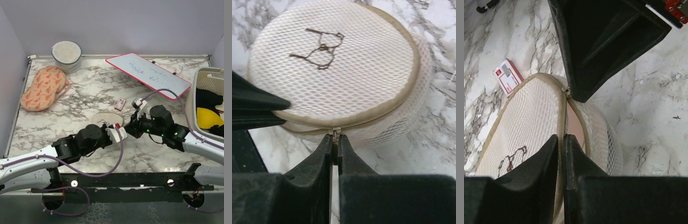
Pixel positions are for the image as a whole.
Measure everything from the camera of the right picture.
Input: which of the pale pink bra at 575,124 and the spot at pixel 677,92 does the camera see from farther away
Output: The spot at pixel 677,92 lies farther out.
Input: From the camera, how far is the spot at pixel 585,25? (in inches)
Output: It's 4.9 inches away.
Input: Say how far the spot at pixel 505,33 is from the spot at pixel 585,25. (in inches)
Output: ~13.8 inches
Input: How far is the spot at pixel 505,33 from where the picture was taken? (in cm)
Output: Around 42.4 centimeters.
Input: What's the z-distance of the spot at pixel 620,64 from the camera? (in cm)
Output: The spot at pixel 620,64 sits about 14.6 centimeters away.
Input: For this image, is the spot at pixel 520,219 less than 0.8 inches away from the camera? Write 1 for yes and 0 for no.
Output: 0
